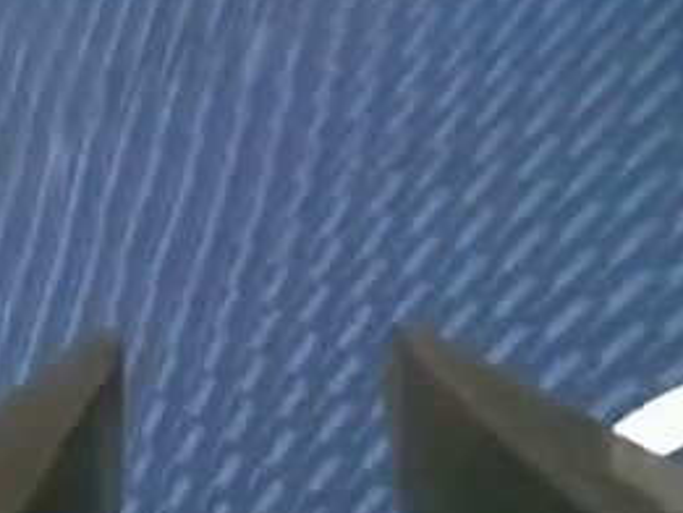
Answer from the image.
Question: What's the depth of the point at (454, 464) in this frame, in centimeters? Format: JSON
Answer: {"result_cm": 9.5}

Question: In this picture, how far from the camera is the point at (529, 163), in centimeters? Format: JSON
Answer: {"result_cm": 28.0}

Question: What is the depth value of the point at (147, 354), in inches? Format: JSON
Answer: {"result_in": 11.3}

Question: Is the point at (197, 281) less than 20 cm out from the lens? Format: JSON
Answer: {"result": false}

